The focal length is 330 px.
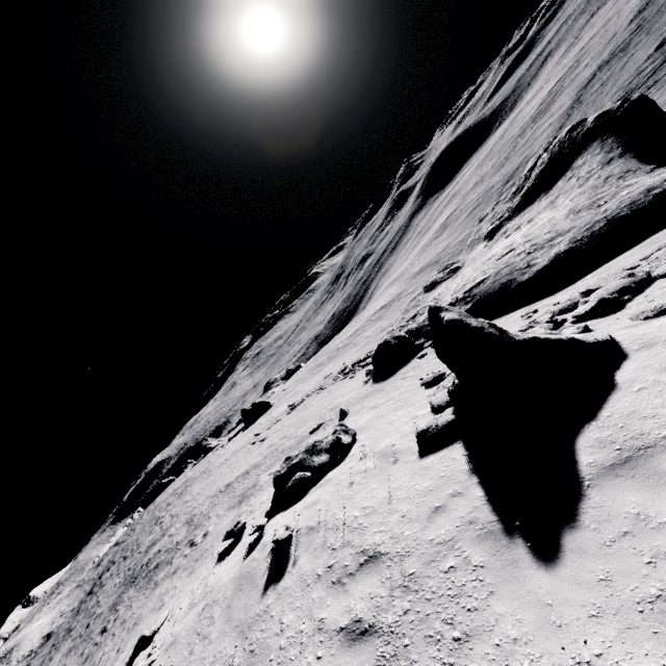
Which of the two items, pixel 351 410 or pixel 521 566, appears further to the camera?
pixel 351 410

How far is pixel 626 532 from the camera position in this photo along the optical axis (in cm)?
370

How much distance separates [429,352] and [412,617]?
1630 centimetres

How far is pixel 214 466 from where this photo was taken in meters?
35.7

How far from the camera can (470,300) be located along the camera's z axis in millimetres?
20547

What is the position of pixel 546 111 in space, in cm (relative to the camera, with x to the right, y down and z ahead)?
(3851, -3982, 5997)

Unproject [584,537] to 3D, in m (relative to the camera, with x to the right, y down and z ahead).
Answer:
(2.95, 2.40, 3.91)

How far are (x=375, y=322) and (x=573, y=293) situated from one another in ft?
122

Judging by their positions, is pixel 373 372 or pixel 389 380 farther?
pixel 373 372

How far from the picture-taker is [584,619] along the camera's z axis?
3254 millimetres

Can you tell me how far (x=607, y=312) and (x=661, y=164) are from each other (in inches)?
634

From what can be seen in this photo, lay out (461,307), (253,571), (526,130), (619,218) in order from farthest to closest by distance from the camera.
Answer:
(526,130) > (461,307) > (619,218) > (253,571)

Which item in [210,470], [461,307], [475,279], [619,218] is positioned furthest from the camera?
[210,470]

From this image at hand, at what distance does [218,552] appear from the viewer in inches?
493

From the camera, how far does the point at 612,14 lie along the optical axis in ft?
213

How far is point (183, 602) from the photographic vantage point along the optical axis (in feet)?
33.4

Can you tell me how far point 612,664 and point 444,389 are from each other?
22.8ft

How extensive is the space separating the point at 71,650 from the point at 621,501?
33.8m

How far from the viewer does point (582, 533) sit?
13.0 ft

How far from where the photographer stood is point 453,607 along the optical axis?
4.07 meters

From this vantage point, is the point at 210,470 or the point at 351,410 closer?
the point at 351,410

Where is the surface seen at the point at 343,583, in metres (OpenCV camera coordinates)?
(0.18, 4.08, 5.43)

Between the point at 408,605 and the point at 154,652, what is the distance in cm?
598
